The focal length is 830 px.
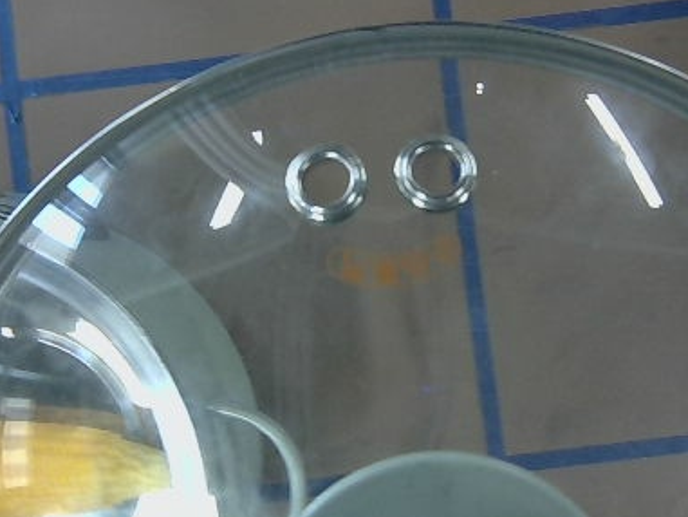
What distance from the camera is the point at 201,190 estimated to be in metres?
0.20

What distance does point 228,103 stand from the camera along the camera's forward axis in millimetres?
188

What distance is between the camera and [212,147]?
19.6 cm

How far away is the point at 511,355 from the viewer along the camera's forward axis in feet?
1.47

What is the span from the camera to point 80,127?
1.542 ft

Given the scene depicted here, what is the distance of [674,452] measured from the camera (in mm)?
428

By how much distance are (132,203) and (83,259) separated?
0.70 inches

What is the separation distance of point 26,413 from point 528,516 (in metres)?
0.13

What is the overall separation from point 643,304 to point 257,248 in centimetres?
27.0

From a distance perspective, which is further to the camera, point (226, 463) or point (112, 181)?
point (226, 463)

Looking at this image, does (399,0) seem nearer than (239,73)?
No

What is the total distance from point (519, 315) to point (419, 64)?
0.28m

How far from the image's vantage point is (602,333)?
0.45 meters

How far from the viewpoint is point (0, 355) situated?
0.643 ft

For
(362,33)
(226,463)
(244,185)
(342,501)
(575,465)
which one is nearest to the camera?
(342,501)

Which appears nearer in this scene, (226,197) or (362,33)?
(362,33)

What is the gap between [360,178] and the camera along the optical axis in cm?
21.3

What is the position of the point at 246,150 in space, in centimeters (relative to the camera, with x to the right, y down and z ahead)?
(-2.3, -2.5, 19.9)

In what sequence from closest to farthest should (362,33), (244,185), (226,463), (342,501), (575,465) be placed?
(342,501), (362,33), (244,185), (226,463), (575,465)

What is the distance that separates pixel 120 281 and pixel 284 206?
0.04m

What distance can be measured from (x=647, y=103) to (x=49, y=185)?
0.432 feet

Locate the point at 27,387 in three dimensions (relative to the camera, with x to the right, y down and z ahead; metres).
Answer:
(-0.076, 0.031, 0.204)

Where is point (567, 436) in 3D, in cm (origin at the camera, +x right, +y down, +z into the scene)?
(12.2, 9.7, 44.7)
